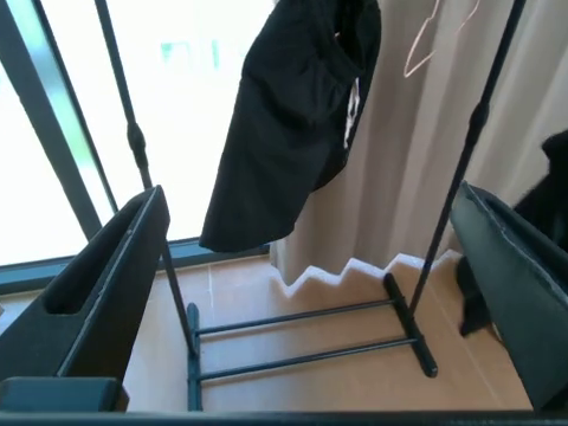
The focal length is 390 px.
What depth does the camera see the point at 246,296 at? Answer: Looks like 1.47 m.
Estimate the camera's range to the point at 221,383. Answer: It's roughly 1.21 m from the lens.
In this picture, how far from the camera is the point at 302,243? Answer: The camera is 1.37 m from the point at 302,243.
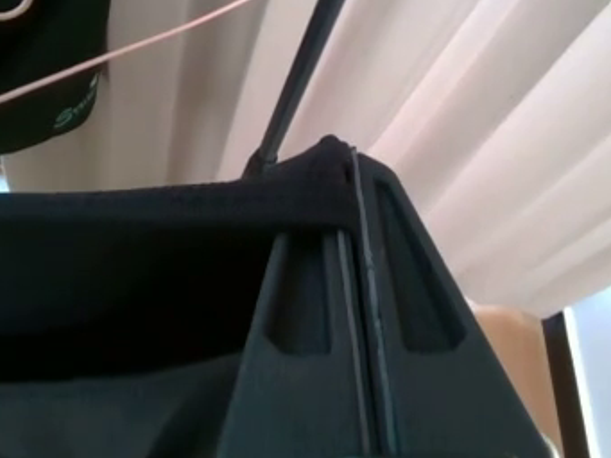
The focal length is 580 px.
What depth does the camera see the point at 133,86 at? Answer: Looks like 0.89 m.
Estimate the camera's range to the point at 60,172. Answer: It's roughly 1.11 m from the lens.
In this picture, how far from the camera is the point at 144,76? Answer: The camera is 0.89 m from the point at 144,76.
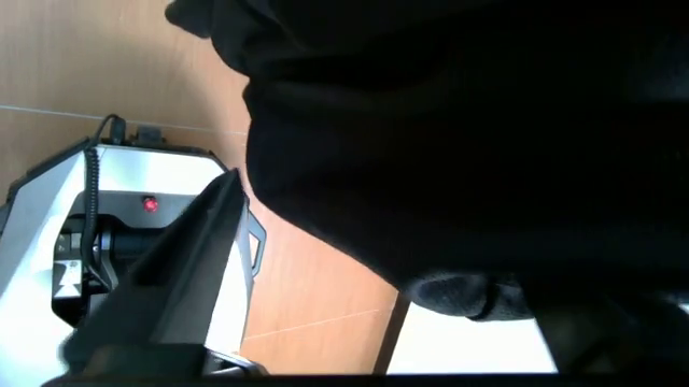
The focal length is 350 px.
What depth does the camera see the point at 38,298 at? Answer: Looks like 0.74 m.
Estimate the camera's range to the point at 20,261. Answer: It's roughly 0.69 m from the lens.
In this picture, how far from the camera is the point at 275,227? Answer: The camera is 1.24 m from the point at 275,227.
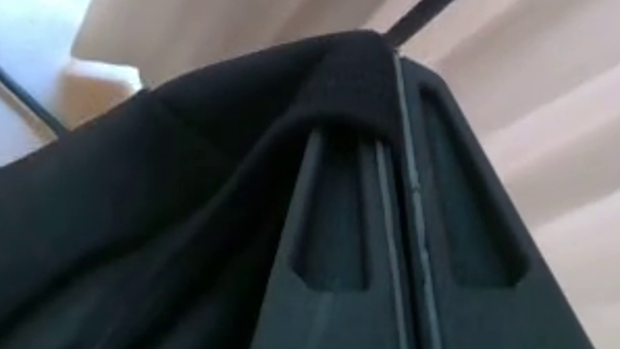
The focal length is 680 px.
What depth does the camera see the point at 388,13 at? Answer: Looks like 0.88 m.
Estimate the camera's range to the point at 3,19. Answer: It's roughly 1.33 m from the lens.
In this picture, how far from the camera is the point at 167,7? Answer: The camera is 1.19 m from the point at 167,7.
